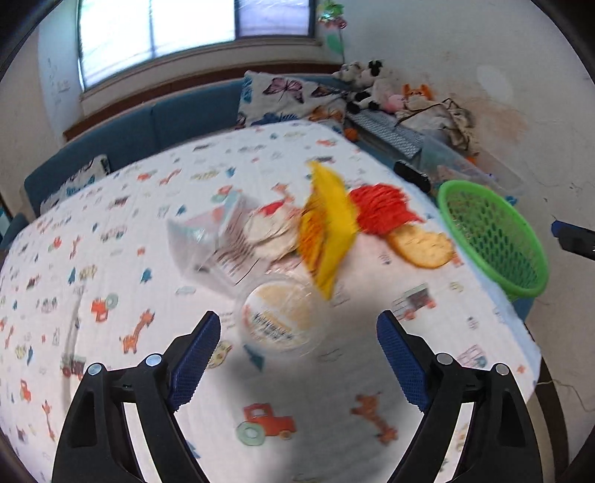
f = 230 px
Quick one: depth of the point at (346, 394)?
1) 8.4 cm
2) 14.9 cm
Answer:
2
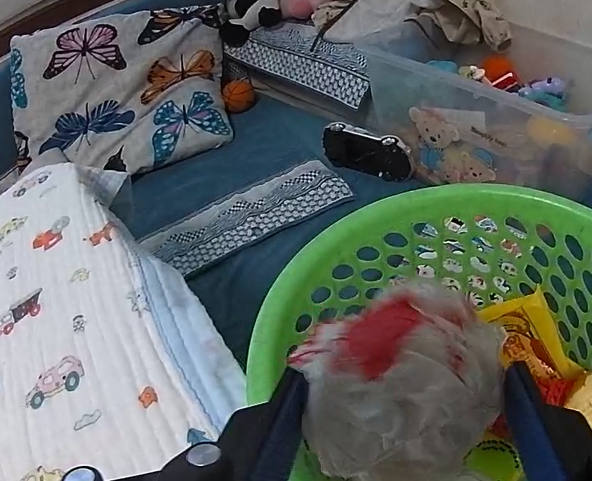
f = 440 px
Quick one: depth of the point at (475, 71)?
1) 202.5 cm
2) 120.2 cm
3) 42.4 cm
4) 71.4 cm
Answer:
4
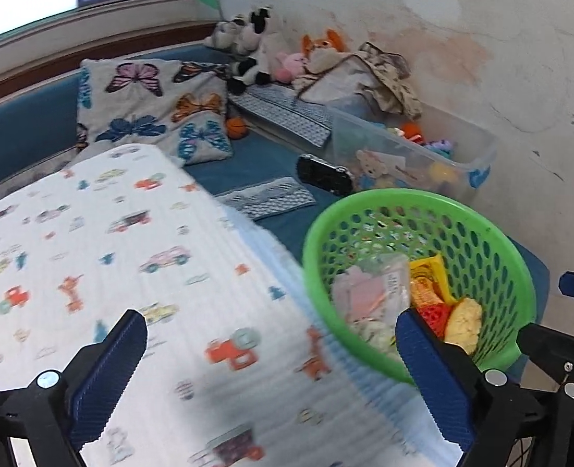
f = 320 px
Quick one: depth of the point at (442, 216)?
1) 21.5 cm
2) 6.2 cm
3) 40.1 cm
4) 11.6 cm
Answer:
3
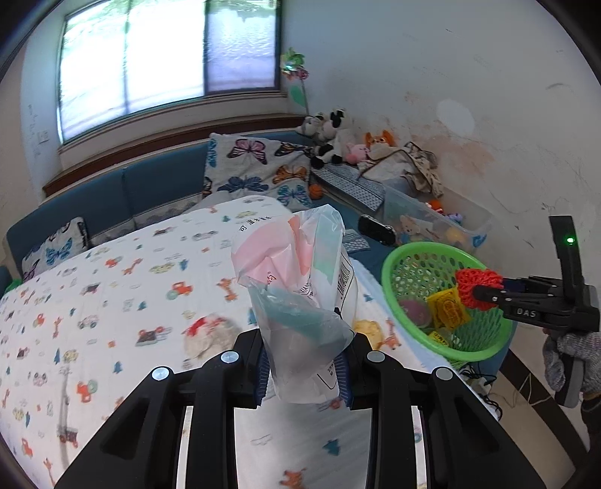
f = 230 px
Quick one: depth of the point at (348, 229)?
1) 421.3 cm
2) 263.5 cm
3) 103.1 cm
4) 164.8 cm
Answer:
3
